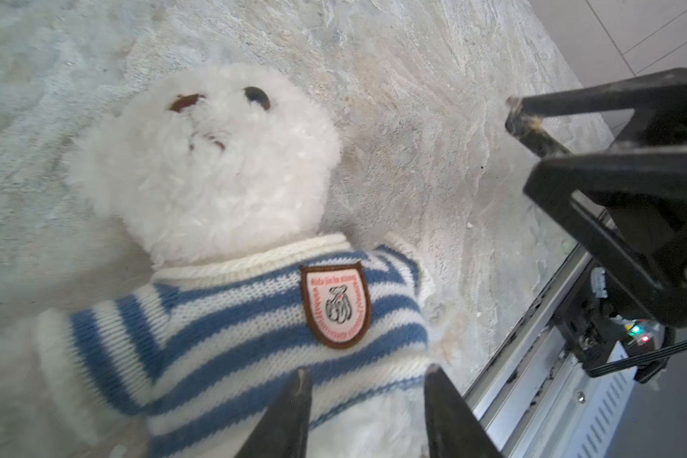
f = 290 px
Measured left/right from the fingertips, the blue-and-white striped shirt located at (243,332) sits 0.05 metres to the left.
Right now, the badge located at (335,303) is 0.04 metres from the gripper tips.
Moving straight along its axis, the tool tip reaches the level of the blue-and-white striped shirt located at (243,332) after 0.03 metres.
